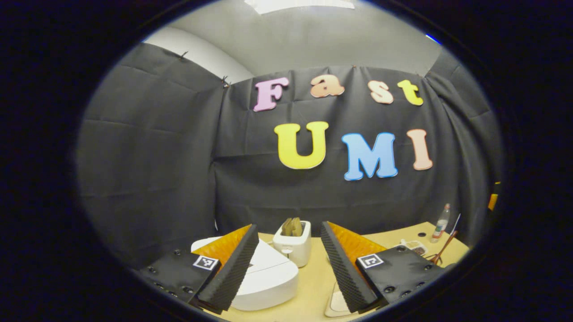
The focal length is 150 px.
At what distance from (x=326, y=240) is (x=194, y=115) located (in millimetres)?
1193

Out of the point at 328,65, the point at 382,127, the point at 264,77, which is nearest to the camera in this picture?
the point at 382,127

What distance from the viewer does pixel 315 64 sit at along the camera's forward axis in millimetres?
2077

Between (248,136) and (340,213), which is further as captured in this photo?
(248,136)

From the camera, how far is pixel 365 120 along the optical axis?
30.94 inches

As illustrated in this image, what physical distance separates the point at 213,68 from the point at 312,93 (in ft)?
6.08

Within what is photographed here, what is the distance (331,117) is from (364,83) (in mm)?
440

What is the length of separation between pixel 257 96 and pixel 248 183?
822mm

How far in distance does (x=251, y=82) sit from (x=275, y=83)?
0.27 metres

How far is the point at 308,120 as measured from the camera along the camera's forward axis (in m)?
0.92

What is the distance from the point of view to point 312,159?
876 millimetres

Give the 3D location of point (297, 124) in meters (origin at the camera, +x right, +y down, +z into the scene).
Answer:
(0.069, -0.303, 0.929)

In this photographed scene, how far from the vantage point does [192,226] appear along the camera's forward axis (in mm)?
754

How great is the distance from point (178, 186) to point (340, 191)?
41.34 inches

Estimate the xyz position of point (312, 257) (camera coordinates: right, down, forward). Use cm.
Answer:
(11.7, 49.2, 52.7)

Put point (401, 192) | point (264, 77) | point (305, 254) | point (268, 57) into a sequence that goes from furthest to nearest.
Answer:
point (268, 57), point (264, 77), point (401, 192), point (305, 254)

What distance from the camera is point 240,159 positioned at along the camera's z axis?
1.01 meters

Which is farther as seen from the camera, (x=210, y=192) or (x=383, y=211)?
(x=210, y=192)

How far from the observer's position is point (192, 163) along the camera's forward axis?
2.834 ft

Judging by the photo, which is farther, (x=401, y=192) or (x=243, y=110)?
(x=243, y=110)

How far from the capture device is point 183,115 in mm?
779

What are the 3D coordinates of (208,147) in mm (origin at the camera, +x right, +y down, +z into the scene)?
(-636, -152, 1016)

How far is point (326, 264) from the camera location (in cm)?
45.2
